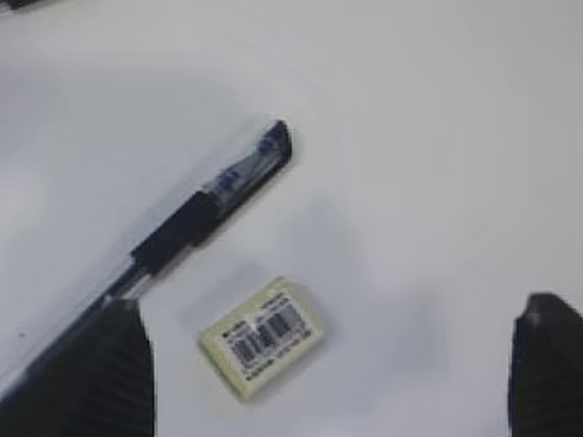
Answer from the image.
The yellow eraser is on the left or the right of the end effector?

left

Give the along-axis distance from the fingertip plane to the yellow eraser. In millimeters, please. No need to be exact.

101

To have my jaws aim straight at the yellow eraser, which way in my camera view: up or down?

down

